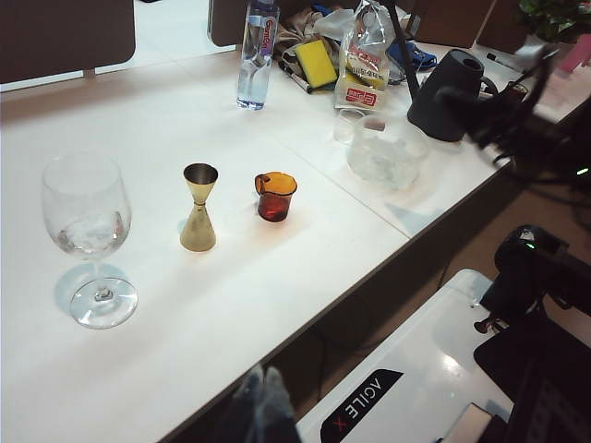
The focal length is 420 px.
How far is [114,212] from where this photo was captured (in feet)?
1.304

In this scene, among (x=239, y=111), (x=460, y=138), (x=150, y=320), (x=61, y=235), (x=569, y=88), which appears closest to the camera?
(x=61, y=235)

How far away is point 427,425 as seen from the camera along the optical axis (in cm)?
49.5

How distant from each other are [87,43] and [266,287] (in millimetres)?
607

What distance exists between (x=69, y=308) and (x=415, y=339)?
44.2 cm

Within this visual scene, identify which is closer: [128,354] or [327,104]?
[128,354]

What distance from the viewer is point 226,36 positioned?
1.043 meters

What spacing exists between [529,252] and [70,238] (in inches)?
21.50

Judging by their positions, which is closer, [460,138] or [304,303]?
[304,303]

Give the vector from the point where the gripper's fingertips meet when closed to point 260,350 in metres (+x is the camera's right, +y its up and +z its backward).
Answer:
(-0.043, -0.118, -0.417)

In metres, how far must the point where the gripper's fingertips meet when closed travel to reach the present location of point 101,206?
0.341

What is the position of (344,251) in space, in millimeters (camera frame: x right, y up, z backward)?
(66, -46, -665)

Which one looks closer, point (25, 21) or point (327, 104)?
point (25, 21)

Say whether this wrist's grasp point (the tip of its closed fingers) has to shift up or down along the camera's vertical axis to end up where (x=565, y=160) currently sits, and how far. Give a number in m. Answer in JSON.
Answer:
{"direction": "up", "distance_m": 0.109}

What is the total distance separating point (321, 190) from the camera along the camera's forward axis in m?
0.763

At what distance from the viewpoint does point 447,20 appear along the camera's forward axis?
138.8 cm

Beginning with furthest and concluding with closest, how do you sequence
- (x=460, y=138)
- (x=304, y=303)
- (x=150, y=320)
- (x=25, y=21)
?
(x=460, y=138) → (x=25, y=21) → (x=304, y=303) → (x=150, y=320)

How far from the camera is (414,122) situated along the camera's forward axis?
1.008 m

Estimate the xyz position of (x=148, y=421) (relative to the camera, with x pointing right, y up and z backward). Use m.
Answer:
(-0.158, -0.203, -0.431)

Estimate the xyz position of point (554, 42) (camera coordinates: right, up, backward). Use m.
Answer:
(0.778, 0.557, -1.301)

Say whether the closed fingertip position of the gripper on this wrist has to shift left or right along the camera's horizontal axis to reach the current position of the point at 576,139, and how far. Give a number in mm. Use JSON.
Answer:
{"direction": "right", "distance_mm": 313}

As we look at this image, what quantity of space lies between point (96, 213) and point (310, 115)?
649mm

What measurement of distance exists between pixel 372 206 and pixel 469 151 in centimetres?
37.0

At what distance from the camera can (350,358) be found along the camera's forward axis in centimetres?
135.3

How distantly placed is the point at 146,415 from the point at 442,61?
34.51 inches

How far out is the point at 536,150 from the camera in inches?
19.55

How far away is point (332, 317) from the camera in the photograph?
145.2 centimetres
